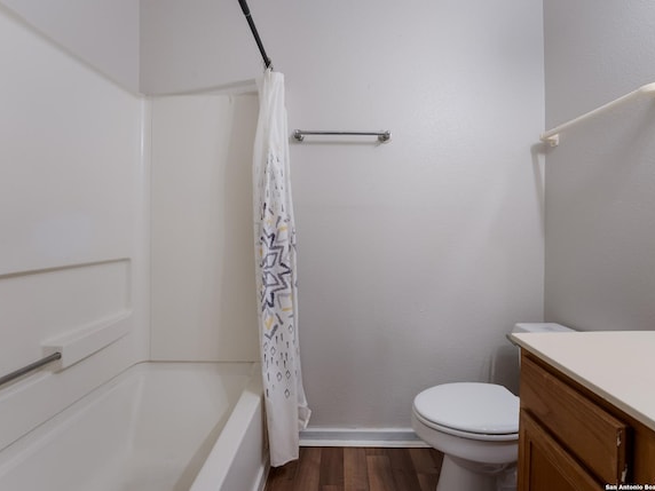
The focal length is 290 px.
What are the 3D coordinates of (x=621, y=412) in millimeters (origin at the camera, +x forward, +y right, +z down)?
(486, 505, 287)

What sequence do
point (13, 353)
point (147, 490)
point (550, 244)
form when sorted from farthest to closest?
1. point (550, 244)
2. point (147, 490)
3. point (13, 353)

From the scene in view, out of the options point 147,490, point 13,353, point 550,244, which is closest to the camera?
point 13,353

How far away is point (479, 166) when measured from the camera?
1476mm

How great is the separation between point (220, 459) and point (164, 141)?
1.43 meters

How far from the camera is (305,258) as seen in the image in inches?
59.9

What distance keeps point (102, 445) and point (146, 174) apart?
3.96 ft

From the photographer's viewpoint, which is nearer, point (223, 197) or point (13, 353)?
point (13, 353)

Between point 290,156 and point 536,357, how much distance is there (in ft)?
4.28

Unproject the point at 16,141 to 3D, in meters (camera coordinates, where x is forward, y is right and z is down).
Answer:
(0.94, -0.95, -0.32)

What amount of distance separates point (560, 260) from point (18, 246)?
2.10 meters

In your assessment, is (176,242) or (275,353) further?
(176,242)

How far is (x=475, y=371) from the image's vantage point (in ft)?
4.87

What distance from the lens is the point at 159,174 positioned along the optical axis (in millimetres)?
1538

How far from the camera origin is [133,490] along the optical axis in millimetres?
1211

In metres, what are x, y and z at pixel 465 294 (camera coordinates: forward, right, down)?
(1.48, 0.71, 0.25)

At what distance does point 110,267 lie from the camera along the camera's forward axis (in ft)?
4.42

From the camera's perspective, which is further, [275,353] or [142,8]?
[142,8]

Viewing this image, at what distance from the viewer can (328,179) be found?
1507 millimetres

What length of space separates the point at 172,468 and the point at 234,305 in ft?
2.34

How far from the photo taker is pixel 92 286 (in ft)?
4.08

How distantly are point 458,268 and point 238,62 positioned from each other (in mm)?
1548

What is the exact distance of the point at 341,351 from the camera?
1521mm
